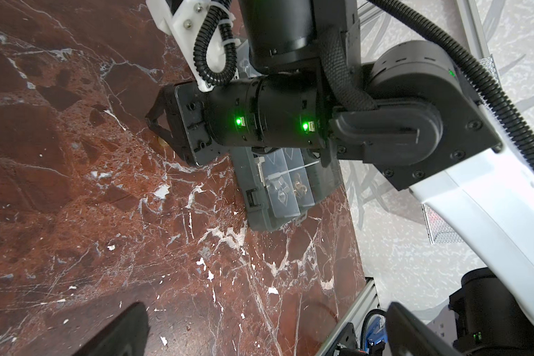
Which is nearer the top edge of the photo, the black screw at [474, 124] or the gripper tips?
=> The black screw at [474, 124] is closer to the top edge than the gripper tips.
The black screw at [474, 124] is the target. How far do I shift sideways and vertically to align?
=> Shift it 4.4 inches to the right and 2.2 inches up.
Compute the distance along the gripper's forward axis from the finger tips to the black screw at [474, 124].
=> Approximately 2.5 inches.
